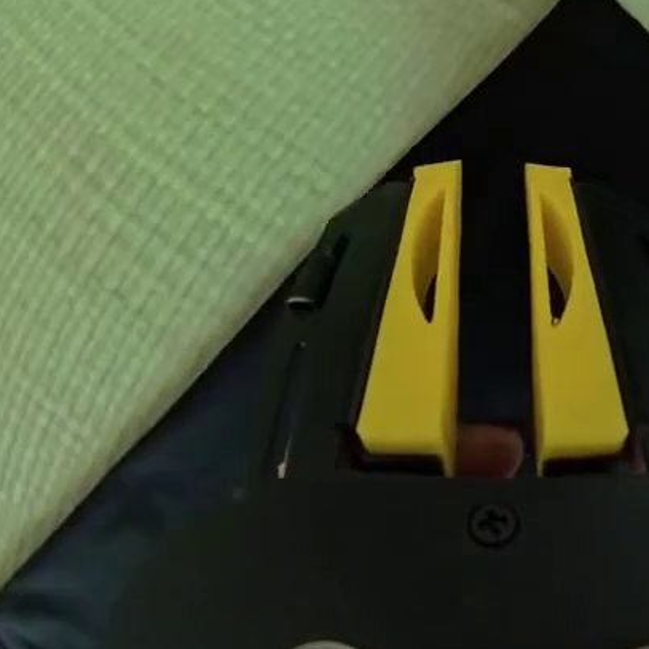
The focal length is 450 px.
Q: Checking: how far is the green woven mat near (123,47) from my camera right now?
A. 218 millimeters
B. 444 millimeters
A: A
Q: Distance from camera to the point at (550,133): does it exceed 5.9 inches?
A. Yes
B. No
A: A
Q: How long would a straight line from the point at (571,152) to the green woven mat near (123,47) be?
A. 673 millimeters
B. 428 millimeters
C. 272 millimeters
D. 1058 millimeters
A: C
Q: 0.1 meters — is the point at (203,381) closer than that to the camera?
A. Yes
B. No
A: B
